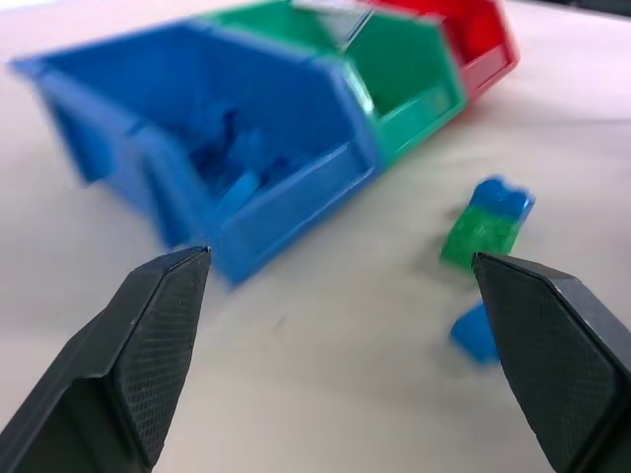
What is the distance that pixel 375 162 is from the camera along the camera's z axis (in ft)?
0.753

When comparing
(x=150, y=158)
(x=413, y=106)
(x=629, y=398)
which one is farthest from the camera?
(x=413, y=106)

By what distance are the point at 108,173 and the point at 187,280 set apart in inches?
7.45

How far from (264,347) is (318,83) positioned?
146 millimetres

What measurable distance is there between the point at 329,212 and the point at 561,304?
0.143 m

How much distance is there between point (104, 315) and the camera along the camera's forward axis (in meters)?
0.065

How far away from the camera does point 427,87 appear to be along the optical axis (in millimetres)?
315

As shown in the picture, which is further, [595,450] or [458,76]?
[458,76]

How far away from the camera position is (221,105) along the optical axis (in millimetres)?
276

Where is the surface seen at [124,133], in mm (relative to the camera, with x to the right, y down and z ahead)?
(-81, -45, 164)

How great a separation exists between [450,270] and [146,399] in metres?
0.177

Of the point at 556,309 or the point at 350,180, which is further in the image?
the point at 350,180

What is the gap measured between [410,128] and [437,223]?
0.229ft

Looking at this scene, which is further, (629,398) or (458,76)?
(458,76)

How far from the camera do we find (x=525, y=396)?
0.076 meters

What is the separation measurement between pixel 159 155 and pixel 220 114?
0.128 metres

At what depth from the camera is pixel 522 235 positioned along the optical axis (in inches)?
8.93

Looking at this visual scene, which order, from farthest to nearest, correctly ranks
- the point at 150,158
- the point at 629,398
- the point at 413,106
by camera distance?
the point at 413,106
the point at 150,158
the point at 629,398

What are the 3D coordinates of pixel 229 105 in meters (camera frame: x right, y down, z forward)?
(-0.061, -0.094, 0.275)

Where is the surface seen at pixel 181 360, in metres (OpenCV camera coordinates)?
(-0.027, 0.025, 0.079)

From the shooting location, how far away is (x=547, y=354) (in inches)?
2.77

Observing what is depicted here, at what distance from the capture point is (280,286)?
7.71 inches

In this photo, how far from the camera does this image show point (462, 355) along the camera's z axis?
0.555 feet
